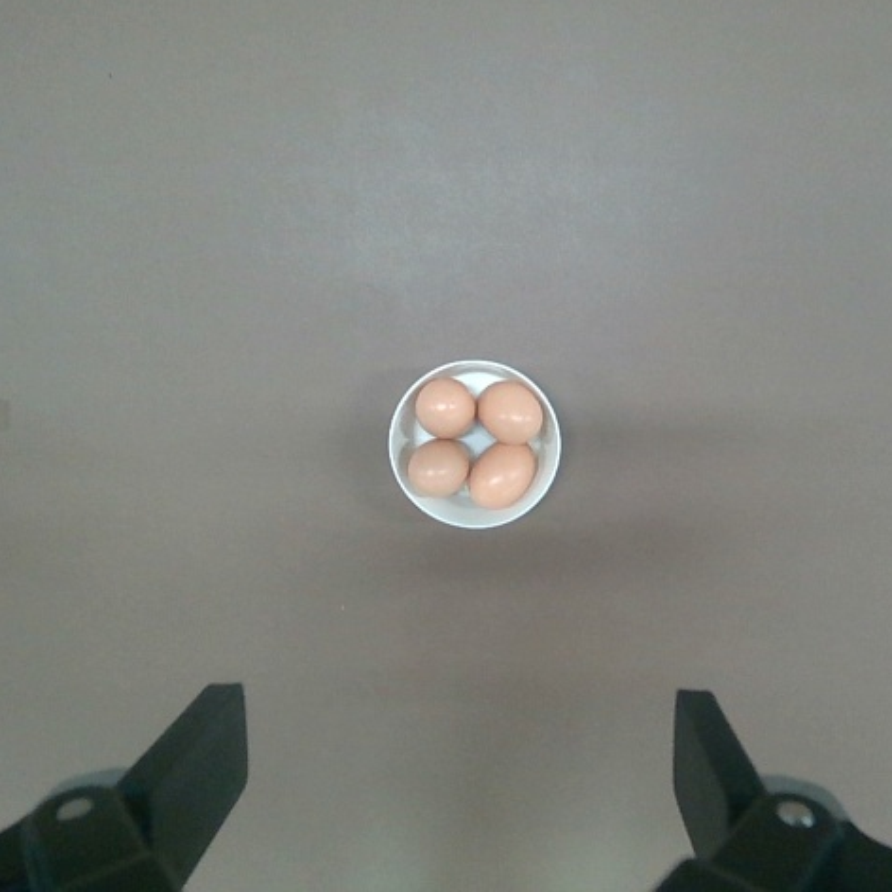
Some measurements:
Which object is physically narrower, the top egg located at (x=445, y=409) or the bowl located at (x=458, y=509)? Return JSON. -> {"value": "top egg"}
Going from the top egg located at (x=445, y=409) to the bowl located at (x=458, y=509), what are the camera-frame left/right, up/down and forward/back distances? (in centimeters) Use signs: + is right and up and forward. Return JSON. -> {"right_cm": 0.7, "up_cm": -7.1, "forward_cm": 2.8}
